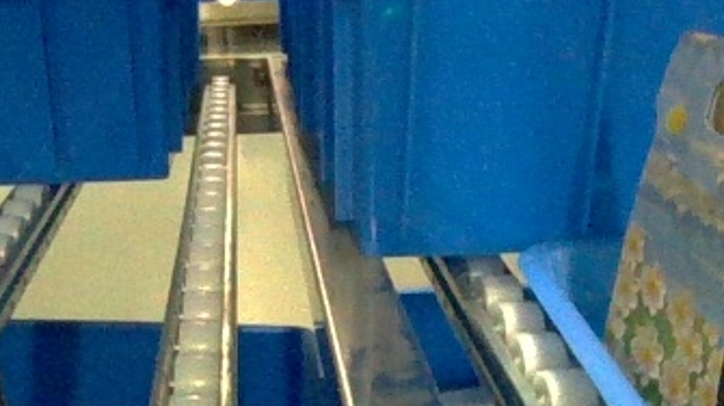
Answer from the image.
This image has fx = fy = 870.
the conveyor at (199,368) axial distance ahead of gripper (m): 0.24
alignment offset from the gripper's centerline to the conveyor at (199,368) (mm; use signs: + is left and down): (+54, +217)
